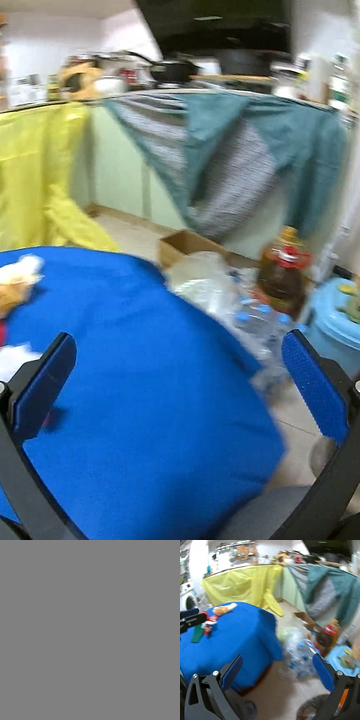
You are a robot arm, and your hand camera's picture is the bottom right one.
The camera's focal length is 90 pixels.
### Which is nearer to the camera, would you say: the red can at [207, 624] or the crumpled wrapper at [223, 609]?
The red can is nearer.

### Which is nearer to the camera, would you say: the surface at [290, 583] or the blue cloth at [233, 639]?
The blue cloth at [233, 639] is nearer.

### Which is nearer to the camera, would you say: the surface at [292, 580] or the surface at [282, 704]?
The surface at [282, 704] is nearer.

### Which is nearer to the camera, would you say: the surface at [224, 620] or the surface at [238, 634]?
The surface at [238, 634] is nearer.

